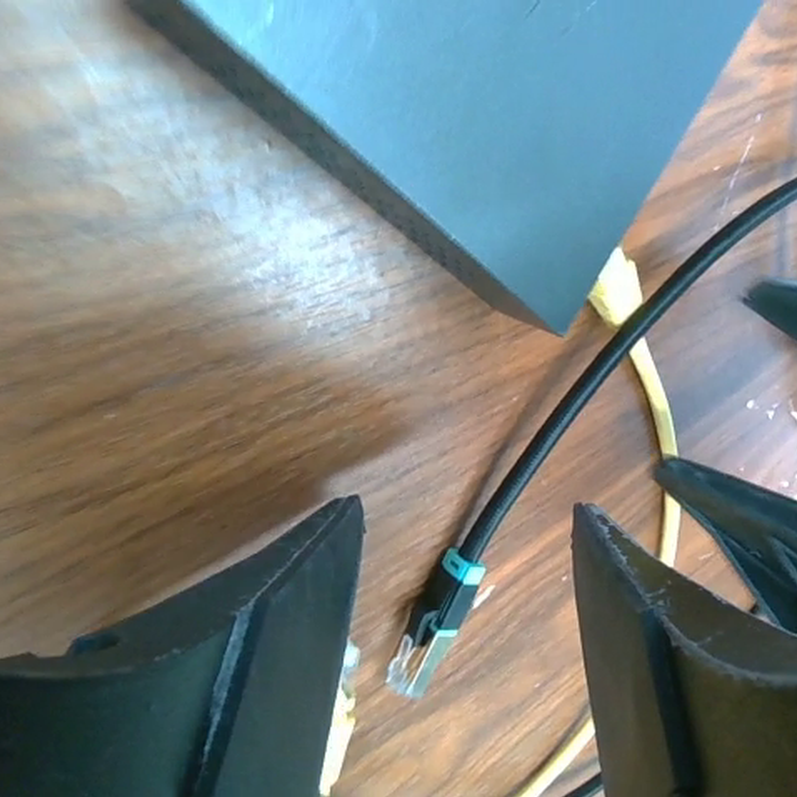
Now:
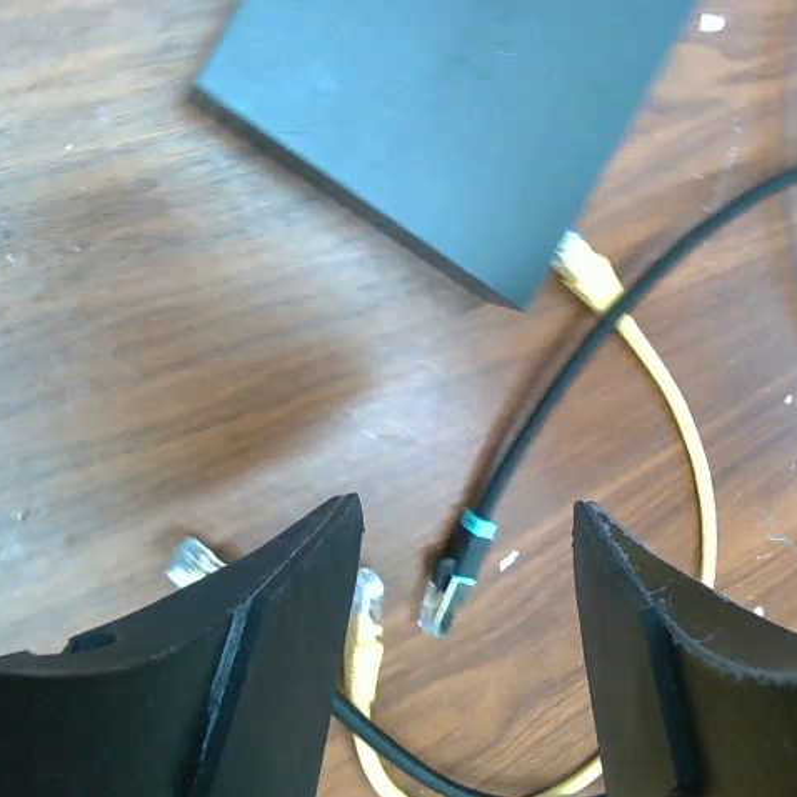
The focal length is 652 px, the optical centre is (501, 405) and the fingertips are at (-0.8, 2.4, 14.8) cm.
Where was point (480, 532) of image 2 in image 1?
[467, 579]
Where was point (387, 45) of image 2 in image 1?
out of view
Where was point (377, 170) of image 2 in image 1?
[420, 150]
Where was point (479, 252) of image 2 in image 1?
[515, 256]
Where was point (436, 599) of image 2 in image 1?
[409, 653]
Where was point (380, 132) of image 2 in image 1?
[430, 100]
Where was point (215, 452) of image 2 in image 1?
[153, 515]
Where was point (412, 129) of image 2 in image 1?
[469, 97]
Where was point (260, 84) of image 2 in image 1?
[275, 4]
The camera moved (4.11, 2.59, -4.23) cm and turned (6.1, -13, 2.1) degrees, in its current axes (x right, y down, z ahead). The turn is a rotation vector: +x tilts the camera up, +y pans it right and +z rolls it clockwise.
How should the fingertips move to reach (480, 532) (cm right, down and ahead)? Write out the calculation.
Same point in image 1: (467, 579)
Lens distortion: small
Corrected for the turn = (467, 579) rotated by (-6.1, 13, -2.1) degrees = (626, 658)
Parallax in x = 626 - 480 = 146 px
Pixels from centre = 626 - 501 = 125 px
Depth = (focal length * move right - pixels from centre * move ahead) / parallax = (652 * 4.11 - 125 * (-4.23)) / 146 = (2679.72 - (-528.75)) / 146 = 3208.47 / 146 = 22.0 cm
Right of the camera = (x - centre x) * depth / focal length = (480 - 501) * 22.0 / 652 = -0.7 cm
Down from the camera = (y - centre y) * depth / focal length = (532 - 405) * 22.0 / 652 = 4.3 cm
Offset = (right, down, depth) - fingertips = (-0.7, 4.3, 22.0) - (-0.8, 2.4, 14.8) = (0.1, 1.9, 7.2) cm
Between the fingers? no
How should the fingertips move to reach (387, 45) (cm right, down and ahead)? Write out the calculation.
Same point in image 1: out of view, so can't triangulate
Estimated depth ≈ 15.2 cm
Right of the camera = (x - centre x) * depth / focal length = (387 - 501) * 15.2 / 652 = -2.7 cm
Down from the camera = (y - centre y) * depth / focal length = (45 - 405) * 15.2 / 652 = -8.4 cm
Offset = (right, down, depth) - fingertips = (-2.7, -8.4, 15.2) - (-0.8, 2.4, 14.8) = (-1.9, -10.8, 0.4) cm
Between the fingers? no
